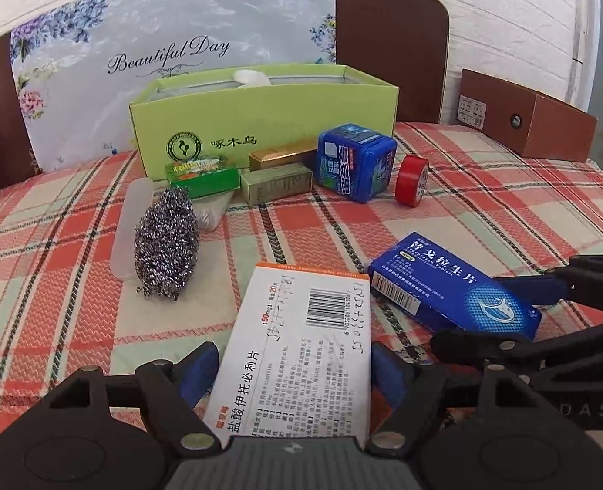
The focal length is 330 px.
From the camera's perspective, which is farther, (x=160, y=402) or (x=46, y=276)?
(x=46, y=276)

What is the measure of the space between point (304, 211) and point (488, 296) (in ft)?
0.517

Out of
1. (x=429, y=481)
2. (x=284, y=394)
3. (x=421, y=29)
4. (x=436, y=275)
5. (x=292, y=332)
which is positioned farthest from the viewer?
(x=421, y=29)

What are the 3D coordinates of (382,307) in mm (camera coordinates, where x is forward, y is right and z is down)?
(185, 48, 36)

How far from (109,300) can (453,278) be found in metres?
0.219

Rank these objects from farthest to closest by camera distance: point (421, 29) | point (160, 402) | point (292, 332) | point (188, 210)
1. point (421, 29)
2. point (188, 210)
3. point (292, 332)
4. point (160, 402)

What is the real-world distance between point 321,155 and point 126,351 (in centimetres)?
22.2

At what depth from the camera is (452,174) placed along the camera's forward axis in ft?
1.137

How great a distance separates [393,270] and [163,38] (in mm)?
408

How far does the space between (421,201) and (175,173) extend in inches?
8.99

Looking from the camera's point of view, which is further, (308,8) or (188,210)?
(308,8)

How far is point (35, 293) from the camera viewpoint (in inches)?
7.21

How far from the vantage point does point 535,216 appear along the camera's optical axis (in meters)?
0.289

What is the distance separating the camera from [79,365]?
0.470 ft

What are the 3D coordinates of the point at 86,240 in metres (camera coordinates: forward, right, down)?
(0.234, -0.184, -0.007)

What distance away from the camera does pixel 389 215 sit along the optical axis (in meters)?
0.269

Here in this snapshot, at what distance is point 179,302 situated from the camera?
0.186 metres

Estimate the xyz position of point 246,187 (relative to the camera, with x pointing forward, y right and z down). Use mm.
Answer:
(264, -46, -48)

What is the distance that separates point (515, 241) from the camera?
9.80 inches

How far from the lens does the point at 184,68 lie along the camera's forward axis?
0.376 metres

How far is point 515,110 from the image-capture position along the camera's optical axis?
400 mm

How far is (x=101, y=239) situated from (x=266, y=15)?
1.169 ft

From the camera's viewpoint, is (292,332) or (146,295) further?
(146,295)
